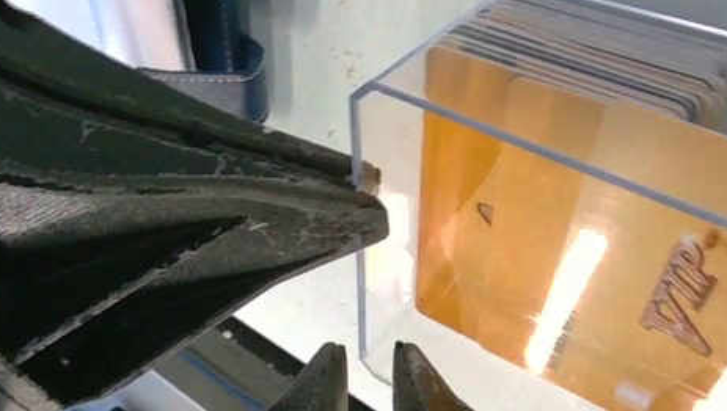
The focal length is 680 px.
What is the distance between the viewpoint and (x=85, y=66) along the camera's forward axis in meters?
0.115

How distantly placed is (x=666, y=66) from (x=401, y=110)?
5.5 cm

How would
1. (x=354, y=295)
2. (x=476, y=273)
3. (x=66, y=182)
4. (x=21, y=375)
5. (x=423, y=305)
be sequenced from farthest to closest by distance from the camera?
(x=354, y=295) → (x=423, y=305) → (x=476, y=273) → (x=21, y=375) → (x=66, y=182)

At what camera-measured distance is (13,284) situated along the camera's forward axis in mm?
120

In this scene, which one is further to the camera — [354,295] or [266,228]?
[354,295]

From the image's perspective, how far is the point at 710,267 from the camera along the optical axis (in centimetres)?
13.1

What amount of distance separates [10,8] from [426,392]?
0.296ft

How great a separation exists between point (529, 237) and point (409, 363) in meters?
0.049

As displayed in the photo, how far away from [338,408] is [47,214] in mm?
57

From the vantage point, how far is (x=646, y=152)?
0.421 ft

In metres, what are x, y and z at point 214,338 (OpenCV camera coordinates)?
(-0.089, 0.080, 0.399)

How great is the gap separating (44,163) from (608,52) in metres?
0.108

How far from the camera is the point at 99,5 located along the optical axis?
0.850ft

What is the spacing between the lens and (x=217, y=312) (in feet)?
0.479

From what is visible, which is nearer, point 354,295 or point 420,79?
point 420,79

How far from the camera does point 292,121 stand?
24.8 centimetres

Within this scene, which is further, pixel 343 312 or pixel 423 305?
pixel 343 312

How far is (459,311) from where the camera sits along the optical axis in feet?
0.614

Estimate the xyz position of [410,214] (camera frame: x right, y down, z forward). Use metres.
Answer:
(0.012, 0.003, 0.176)

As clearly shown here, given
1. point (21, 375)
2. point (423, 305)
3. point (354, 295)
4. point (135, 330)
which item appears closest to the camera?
point (21, 375)

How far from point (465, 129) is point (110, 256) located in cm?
7.8

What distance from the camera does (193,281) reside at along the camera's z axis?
5.60 inches

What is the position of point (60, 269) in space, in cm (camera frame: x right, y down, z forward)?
(-5.5, 1.2, 12.3)
